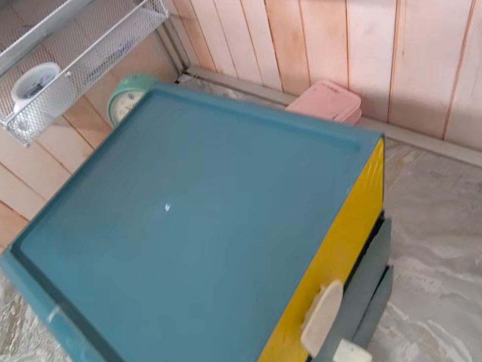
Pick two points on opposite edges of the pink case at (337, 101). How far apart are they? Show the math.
Real size ~ 9.6 cm
Edges: (301, 94), (360, 107)
Size in pixels = sqrt((360 - 301)**2 + (107 - 94)**2) = 60 px
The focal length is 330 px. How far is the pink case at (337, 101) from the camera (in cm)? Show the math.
Depth = focal length * real size / size in pixels = 330 * 9.6 / 60 = 52.8 cm
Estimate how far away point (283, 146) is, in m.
0.214
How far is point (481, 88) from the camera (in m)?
0.389
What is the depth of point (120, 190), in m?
0.242
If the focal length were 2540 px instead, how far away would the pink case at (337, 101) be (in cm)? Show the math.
Depth = focal length * real size / size in pixels = 2540 * 9.6 / 60 = 406.4 cm
